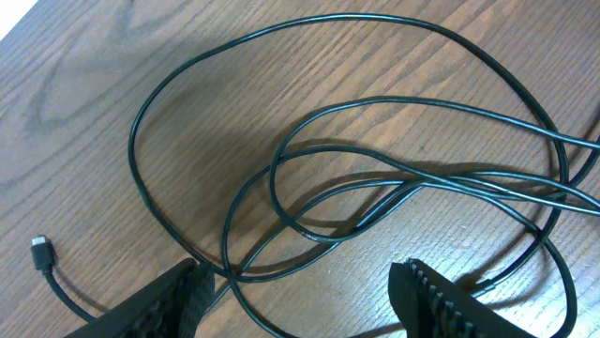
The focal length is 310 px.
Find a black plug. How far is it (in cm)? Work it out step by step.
Position in the image: (42, 250)
Edges: (38, 236), (47, 272)
Apparent size = √((47 - 38)² + (272 - 236)²) = 37 px
Physical size ≈ 3.1 cm
Distance = focal length × physical size / apparent size = 310 × 3.1 / 37 = 26.0 cm
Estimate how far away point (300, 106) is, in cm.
23.6
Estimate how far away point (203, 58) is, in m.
0.255
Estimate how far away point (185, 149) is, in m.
0.244
